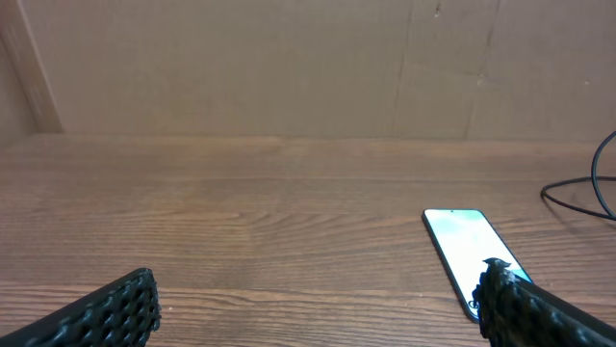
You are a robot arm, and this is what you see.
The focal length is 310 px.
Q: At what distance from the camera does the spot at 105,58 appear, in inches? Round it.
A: 22 in
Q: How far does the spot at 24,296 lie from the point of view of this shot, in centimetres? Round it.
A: 29 cm
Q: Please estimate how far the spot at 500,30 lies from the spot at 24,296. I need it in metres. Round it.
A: 0.74 m
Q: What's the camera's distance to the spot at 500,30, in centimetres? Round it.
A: 53 cm
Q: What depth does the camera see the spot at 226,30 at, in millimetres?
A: 540 mm
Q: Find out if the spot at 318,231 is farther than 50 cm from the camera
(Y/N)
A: N
